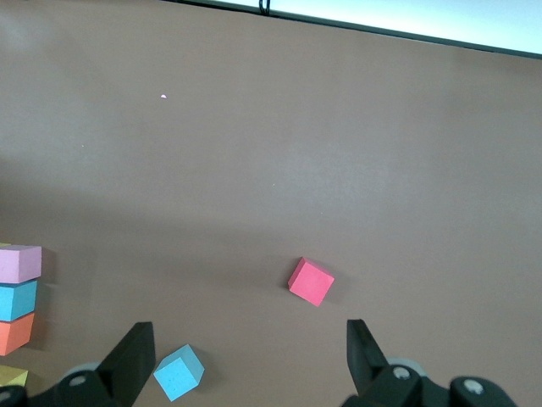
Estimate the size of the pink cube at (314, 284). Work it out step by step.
Actual size ≈ 6.5 cm
Edge pixels: (294, 272), (326, 291)
Apparent size = √((326 − 294)² + (291 − 272)²) = 37 px
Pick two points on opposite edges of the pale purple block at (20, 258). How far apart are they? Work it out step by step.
Actual size ≈ 6.5 cm
Edge pixels: (20, 246), (20, 281)
Apparent size = 281 − 246 = 35 px
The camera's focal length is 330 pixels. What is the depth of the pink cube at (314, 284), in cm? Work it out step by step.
Depth = focal length × actual size ÷ apparent size = 330 × 6.5 ÷ 37 = 58.0 cm
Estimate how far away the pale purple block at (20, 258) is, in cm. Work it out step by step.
Depth = focal length × actual size ÷ apparent size = 330 × 6.5 ÷ 35 = 61.3 cm
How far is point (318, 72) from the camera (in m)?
0.63
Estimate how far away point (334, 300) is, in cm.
63.6
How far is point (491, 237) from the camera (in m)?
0.63
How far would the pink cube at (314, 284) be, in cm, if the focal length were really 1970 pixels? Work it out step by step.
Depth = focal length × actual size ÷ apparent size = 1970 × 6.5 ÷ 37 = 346.1 cm
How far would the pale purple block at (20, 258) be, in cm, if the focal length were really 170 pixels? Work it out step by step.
Depth = focal length × actual size ÷ apparent size = 170 × 6.5 ÷ 35 = 31.6 cm
